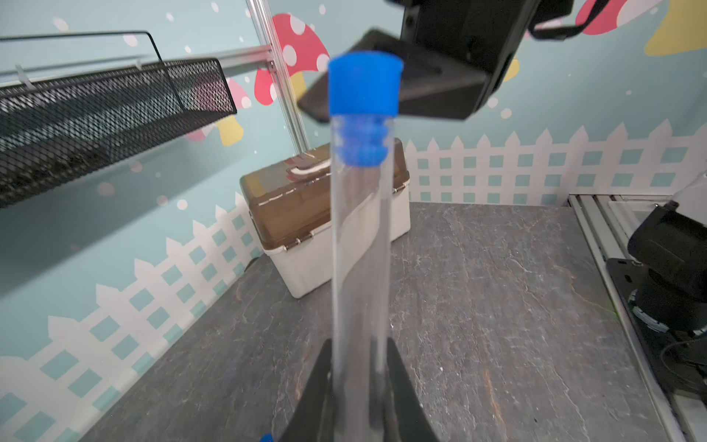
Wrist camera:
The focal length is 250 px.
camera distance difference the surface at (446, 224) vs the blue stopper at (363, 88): 54.6cm
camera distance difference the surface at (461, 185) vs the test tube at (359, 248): 61.7cm
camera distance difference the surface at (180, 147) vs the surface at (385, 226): 45.4cm
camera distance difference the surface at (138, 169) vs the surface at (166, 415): 8.7cm
